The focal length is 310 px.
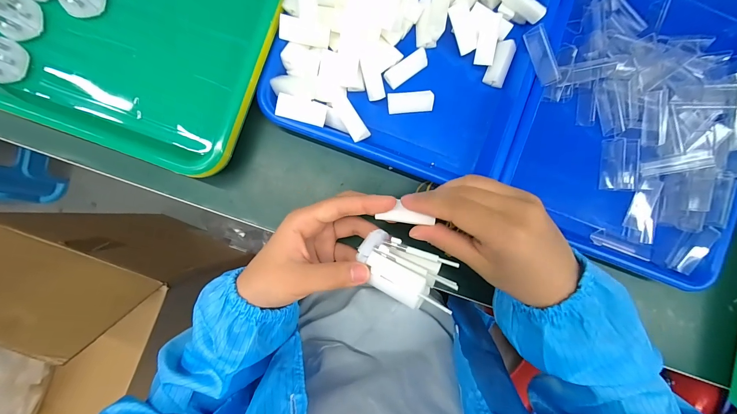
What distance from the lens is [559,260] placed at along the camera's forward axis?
0.22 metres

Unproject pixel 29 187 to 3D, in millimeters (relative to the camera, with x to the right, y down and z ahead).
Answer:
(-967, -55, 893)

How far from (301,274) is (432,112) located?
217mm

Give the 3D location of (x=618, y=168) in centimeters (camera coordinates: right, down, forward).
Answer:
(26.7, -4.1, 33.5)

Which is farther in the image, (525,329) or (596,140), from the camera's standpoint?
(596,140)

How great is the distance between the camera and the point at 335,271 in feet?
0.74

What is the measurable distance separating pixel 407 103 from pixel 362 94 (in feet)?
0.16

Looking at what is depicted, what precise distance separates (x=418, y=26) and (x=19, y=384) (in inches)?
27.81

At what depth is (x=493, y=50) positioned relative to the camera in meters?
0.32

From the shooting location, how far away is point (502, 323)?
0.26 meters

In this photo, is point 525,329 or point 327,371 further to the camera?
point 327,371

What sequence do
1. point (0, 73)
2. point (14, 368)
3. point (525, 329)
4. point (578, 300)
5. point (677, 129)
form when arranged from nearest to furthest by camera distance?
point (578, 300)
point (525, 329)
point (0, 73)
point (677, 129)
point (14, 368)

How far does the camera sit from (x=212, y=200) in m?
0.32

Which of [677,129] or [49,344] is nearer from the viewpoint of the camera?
[677,129]

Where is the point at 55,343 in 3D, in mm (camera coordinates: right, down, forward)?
(-367, 160, 368)

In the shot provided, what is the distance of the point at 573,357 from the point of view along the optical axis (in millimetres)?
226

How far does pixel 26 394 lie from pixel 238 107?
1.847ft

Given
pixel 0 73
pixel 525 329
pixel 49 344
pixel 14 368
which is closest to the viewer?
pixel 525 329

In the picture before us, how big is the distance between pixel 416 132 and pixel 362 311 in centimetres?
22.1

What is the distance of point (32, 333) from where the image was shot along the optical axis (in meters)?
0.37

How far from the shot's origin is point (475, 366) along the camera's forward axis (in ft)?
1.14

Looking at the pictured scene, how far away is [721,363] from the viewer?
35.6cm

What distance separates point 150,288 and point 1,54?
33.3 cm
